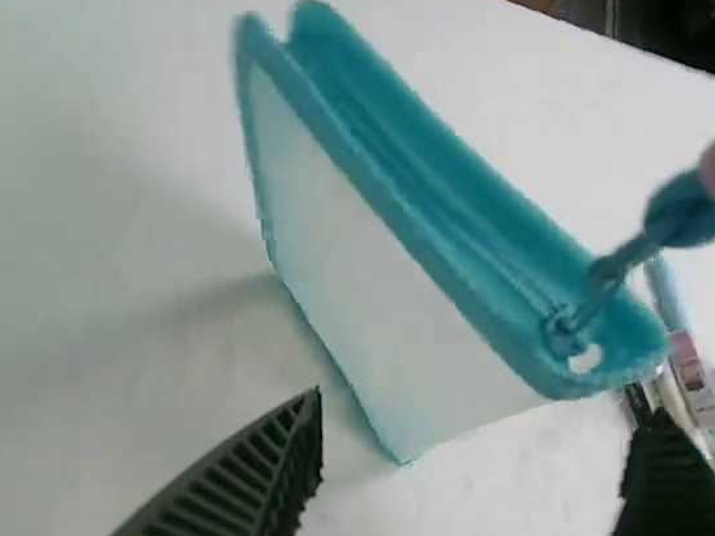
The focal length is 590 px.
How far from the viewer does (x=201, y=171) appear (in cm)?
31.3

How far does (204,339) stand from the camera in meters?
0.29

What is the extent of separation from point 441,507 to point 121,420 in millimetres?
161

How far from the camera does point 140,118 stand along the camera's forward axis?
0.31 m

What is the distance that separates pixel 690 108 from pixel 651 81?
0.03 m

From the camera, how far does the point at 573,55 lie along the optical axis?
39.0 cm

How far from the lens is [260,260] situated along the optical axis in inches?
12.19

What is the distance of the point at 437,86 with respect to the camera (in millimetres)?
360

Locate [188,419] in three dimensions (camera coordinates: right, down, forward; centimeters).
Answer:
(-8.0, 7.2, 28.0)

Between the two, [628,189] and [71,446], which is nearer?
[71,446]

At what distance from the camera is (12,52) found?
30.5 cm

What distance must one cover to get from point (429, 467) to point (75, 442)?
0.17 m

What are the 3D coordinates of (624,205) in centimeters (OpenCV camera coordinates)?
(16.3, -3.8, 37.0)

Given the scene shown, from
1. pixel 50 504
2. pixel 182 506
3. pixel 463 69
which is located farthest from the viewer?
pixel 463 69

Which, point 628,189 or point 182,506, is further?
point 628,189

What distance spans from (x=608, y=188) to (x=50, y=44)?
329 millimetres

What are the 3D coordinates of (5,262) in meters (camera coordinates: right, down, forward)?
(-0.168, -0.002, 0.279)

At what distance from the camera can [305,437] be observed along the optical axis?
115 mm

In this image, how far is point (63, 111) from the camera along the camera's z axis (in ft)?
0.99

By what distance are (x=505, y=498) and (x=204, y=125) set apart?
0.25 m

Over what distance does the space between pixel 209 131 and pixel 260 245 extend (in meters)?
0.07

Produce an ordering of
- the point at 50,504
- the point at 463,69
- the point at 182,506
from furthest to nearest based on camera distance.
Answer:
1. the point at 463,69
2. the point at 50,504
3. the point at 182,506

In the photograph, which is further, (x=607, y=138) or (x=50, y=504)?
(x=607, y=138)
